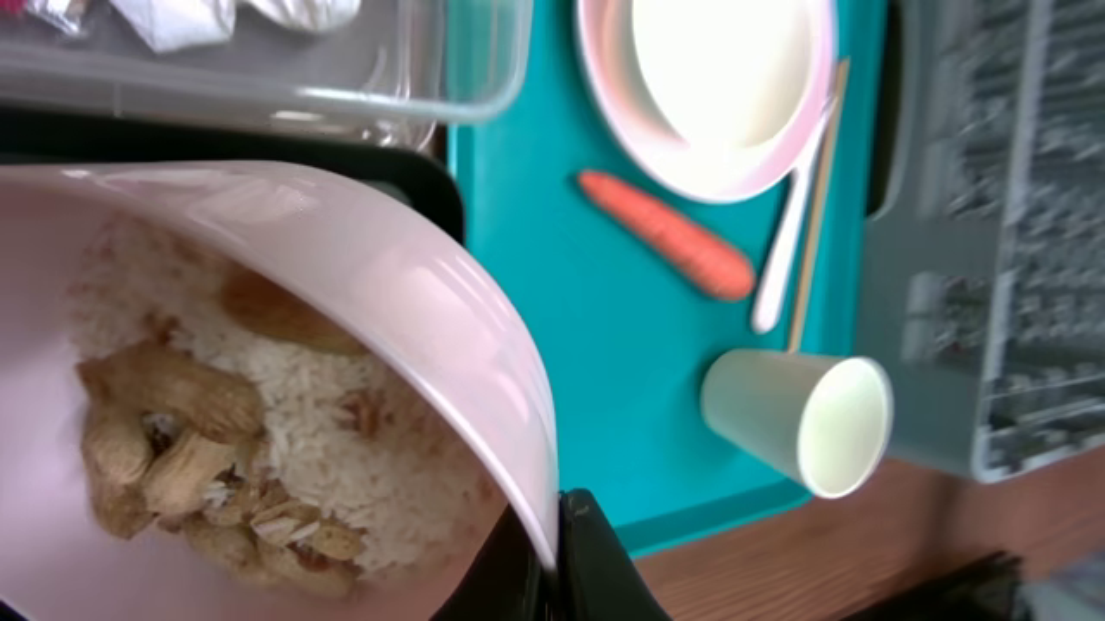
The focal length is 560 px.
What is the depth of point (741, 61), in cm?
30.0
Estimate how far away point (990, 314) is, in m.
0.338
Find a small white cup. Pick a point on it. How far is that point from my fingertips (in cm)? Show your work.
Where the fingertips would meet: pixel (547, 510), depth ≈ 9.5 cm
Small white cup: pixel (800, 406), depth ≈ 28.5 cm
Forward = object depth - fingertip depth = 28.5 - 9.5 = 19.0 cm
Right of the fingertips ≈ 12.7 cm
Down from the fingertips ≈ 1.4 cm
Total distance = sqrt(forward^2 + right^2 + down^2) = sqrt(19.0^2 + 12.7^2 + 1.4^2) = 22.9 cm
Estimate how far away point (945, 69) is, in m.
0.353
